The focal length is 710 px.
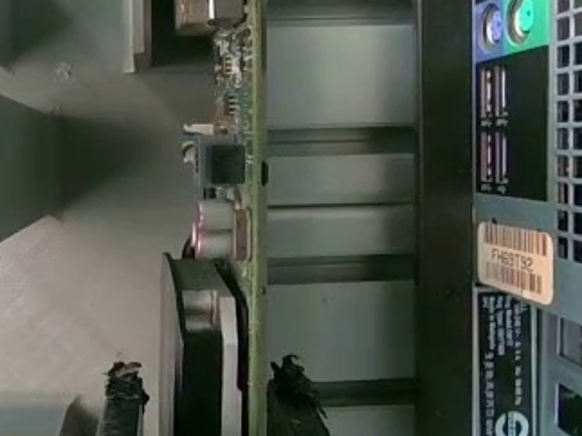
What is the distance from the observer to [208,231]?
0.475 ft

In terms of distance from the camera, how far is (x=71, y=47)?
0.659 feet

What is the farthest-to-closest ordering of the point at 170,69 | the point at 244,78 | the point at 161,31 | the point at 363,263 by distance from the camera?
the point at 363,263 → the point at 170,69 → the point at 161,31 → the point at 244,78

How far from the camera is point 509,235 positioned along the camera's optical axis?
7.70 inches

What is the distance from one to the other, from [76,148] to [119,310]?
0.166ft

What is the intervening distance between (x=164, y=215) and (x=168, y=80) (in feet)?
0.133

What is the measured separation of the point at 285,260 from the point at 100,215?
2.31 inches

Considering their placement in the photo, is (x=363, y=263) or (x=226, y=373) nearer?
(x=226, y=373)

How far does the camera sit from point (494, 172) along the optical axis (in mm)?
201

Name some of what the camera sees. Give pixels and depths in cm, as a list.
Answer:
- gpu [226, 164]: 14.0 cm

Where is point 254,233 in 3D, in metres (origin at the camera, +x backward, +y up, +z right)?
(-0.138, -0.003, -0.007)

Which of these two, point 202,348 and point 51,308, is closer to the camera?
point 202,348

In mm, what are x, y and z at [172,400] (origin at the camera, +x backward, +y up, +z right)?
(-142, -37, -24)

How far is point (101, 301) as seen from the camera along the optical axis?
209mm

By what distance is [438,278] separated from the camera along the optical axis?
0.216m

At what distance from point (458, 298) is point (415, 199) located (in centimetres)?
3.1

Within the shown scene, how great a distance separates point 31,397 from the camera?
0.680 ft

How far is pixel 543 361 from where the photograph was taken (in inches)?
8.68
